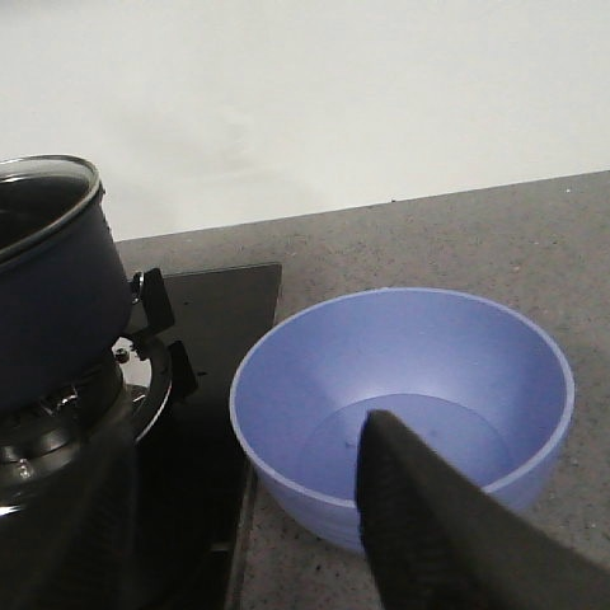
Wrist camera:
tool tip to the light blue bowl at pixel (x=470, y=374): 24.9 centimetres.
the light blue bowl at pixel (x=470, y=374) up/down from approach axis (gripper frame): Down by 8.9 centimetres.
